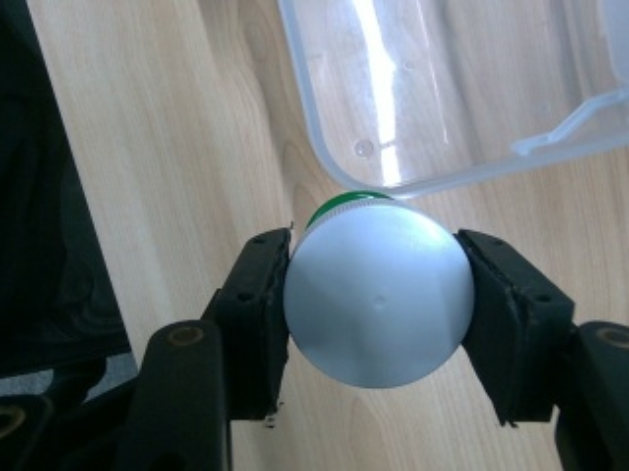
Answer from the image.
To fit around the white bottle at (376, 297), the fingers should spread 3.9cm.
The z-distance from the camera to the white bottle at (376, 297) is 8.7cm.
